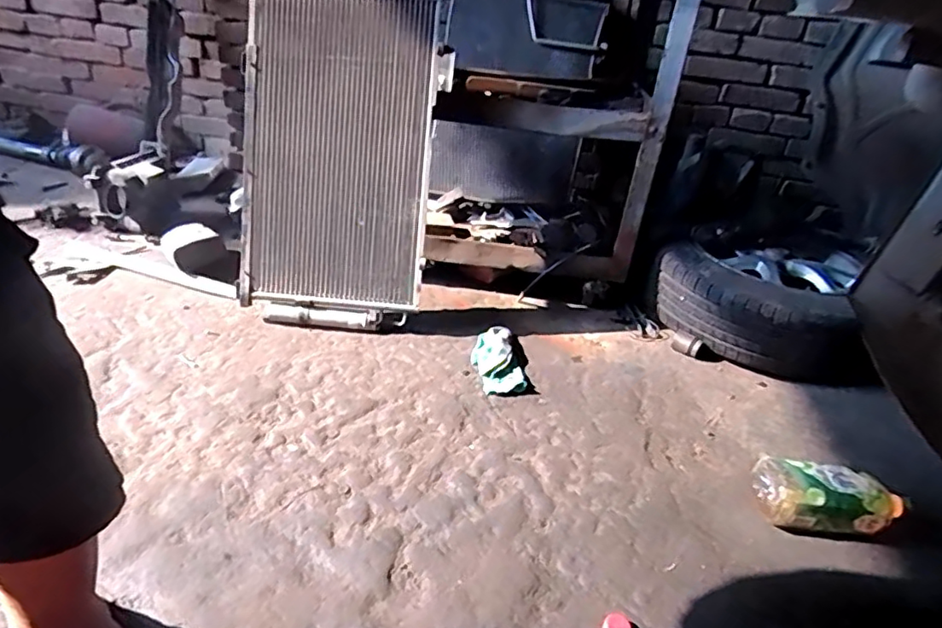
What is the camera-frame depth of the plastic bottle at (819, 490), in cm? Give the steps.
Opposite edges: (753, 488), (906, 508)
True size across the view ≈ 22.9 cm
Size in pixels = √((906 - 753)² + (508 - 488)²) = 154 px
Focal length ≈ 580 px
Distance = focal length · true size / size in pixels = 580 · 22.9 / 154 = 86.2 cm
